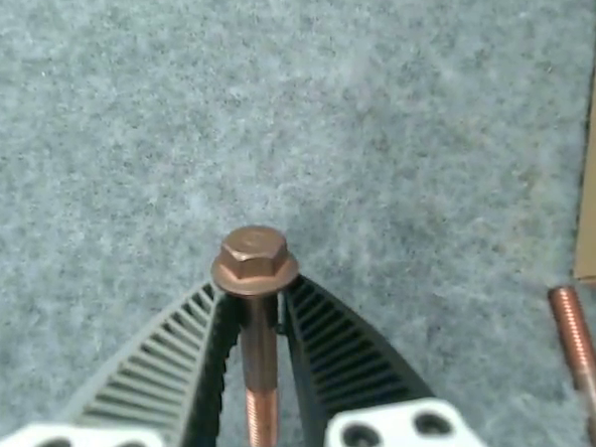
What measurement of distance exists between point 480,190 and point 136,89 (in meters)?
0.129

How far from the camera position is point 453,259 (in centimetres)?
15.7

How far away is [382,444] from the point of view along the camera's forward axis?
0.237 ft

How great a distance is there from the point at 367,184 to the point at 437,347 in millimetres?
59

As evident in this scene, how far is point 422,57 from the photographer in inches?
6.86

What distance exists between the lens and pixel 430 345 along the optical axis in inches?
5.89

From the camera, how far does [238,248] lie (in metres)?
0.113

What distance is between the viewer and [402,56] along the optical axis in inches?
6.84

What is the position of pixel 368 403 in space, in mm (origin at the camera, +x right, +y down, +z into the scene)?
(13, 33, 85)

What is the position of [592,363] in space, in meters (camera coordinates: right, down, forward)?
(0.096, 0.046, 0.150)

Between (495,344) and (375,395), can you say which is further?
(495,344)

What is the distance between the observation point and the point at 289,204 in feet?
0.517

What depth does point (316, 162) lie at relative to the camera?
16.2 cm

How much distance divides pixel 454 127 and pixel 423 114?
0.49 inches

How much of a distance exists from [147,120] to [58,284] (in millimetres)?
63

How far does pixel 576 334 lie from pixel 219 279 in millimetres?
120

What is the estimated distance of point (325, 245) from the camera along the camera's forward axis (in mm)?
155

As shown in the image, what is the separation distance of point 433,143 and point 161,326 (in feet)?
0.378

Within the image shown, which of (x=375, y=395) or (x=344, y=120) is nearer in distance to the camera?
(x=375, y=395)

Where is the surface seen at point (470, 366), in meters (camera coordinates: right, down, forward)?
(0.056, 0.047, 0.149)

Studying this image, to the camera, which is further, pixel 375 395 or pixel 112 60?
pixel 112 60
